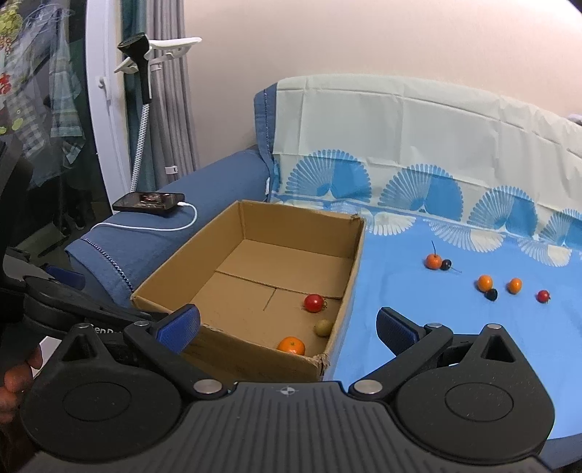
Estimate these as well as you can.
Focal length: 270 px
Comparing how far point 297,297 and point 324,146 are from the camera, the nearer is point 297,297.
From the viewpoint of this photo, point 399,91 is 669 millimeters away.
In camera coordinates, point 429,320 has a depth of 447 millimeters.
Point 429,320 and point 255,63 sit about 1040 millimeters from each other.
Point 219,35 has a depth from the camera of 870 millimeters.
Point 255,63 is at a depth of 896 millimeters.
